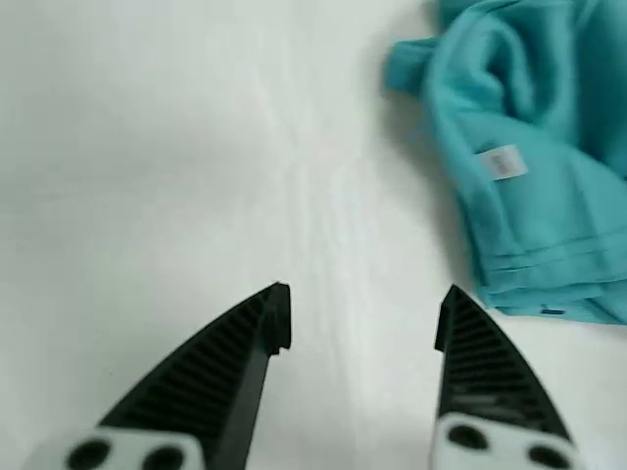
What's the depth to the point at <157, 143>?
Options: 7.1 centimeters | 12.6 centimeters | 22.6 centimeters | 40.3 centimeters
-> 22.6 centimeters
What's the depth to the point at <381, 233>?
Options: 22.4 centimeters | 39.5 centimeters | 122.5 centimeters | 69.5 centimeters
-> 22.4 centimeters
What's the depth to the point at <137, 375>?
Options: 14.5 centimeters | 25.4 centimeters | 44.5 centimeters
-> 25.4 centimeters
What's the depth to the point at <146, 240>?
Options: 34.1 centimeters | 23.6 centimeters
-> 23.6 centimeters
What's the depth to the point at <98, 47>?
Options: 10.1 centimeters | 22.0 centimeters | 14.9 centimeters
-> 22.0 centimeters
